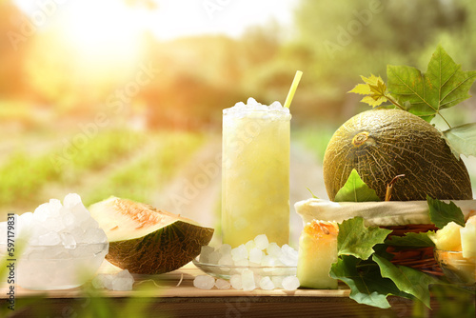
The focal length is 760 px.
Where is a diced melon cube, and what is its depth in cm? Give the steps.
Position in the image: (317, 254)
Edges: (314, 288), (321, 221)
Span in the image = √((321 - 314)² + (288 - 221)²) = 67 px
Real span ≈ 6.3 cm
Distance from the camera = focal length · real span / span in the image = 760 · 6.3 / 67 = 71.5 cm
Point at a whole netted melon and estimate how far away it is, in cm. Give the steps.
Position in the image: (395, 157)
Edges: (328, 144), (467, 174)
Span in the image = √((467 - 328)² + (174 - 144)²) = 142 px
Real span ≈ 14.7 cm
Distance from the camera = focal length · real span / span in the image = 760 · 14.7 / 142 = 78.7 cm
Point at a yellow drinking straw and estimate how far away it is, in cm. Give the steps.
Position in the image: (293, 89)
Edges: (286, 107), (300, 70)
Span in the image = √((300 - 286)² + (107 - 70)²) = 40 px
Real span ≈ 4.3 cm
Distance from the camera = focal length · real span / span in the image = 760 · 4.3 / 40 = 81.7 cm
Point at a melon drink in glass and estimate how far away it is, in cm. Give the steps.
Position in the image: (256, 172)
Edges: (254, 237), (256, 102)
Span in the image = √((256 - 254)² + (237 - 102)²) = 135 px
Real span ≈ 14.4 cm
Distance from the camera = focal length · real span / span in the image = 760 · 14.4 / 135 = 81.1 cm
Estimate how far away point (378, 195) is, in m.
0.779
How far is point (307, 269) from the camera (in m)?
0.716
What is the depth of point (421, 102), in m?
0.847
